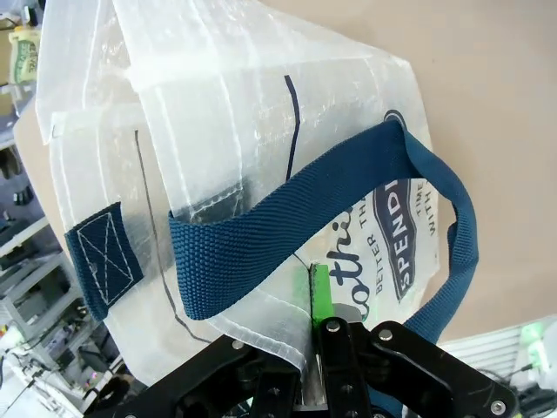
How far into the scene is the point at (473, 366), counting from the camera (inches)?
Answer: 14.9
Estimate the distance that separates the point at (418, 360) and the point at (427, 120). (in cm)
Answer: 28.6
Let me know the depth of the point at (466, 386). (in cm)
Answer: 6.9
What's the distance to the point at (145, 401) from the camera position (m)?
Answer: 0.075
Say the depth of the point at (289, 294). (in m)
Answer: 0.123
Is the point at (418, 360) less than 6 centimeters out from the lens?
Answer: No
